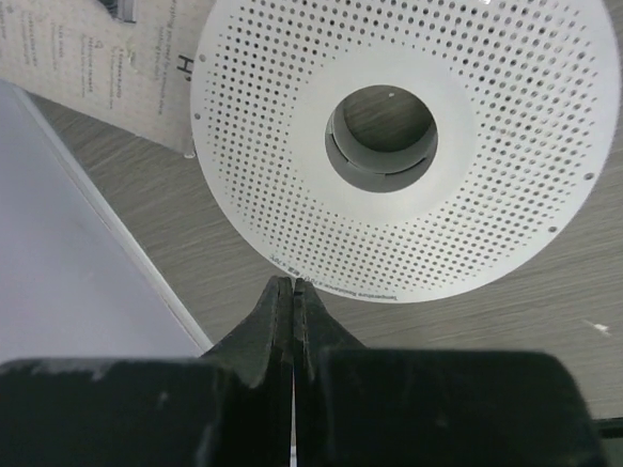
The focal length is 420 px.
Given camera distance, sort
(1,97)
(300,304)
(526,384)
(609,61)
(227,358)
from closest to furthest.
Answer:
(526,384) < (227,358) < (300,304) < (609,61) < (1,97)

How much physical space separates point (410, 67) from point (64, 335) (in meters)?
0.35

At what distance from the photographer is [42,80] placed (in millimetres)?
264

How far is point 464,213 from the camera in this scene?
21.2cm

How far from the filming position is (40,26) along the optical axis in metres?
0.24

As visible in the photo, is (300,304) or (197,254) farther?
(197,254)

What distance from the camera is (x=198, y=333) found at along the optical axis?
1.545 feet

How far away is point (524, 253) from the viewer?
21.7 cm

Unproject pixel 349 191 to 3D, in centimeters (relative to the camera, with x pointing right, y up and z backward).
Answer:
(2.0, 2.2, -22.2)

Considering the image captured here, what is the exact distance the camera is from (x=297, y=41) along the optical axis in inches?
7.36

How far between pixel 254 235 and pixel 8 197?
24.2 cm

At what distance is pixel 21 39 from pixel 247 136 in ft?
0.54

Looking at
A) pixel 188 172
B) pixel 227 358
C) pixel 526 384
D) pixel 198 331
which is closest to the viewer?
pixel 526 384

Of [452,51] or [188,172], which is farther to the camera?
[188,172]

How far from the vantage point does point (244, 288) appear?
0.36 metres

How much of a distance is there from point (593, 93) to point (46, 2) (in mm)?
287

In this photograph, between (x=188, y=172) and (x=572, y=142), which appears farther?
(x=188, y=172)

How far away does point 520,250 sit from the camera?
0.710 ft

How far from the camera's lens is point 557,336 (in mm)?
319

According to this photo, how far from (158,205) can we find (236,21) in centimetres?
19.0

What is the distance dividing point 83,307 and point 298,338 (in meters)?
0.36

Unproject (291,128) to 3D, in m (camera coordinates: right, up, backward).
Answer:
(-0.010, 0.052, -0.210)

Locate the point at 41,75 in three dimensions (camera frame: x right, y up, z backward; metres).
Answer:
(-0.174, 0.102, -0.262)
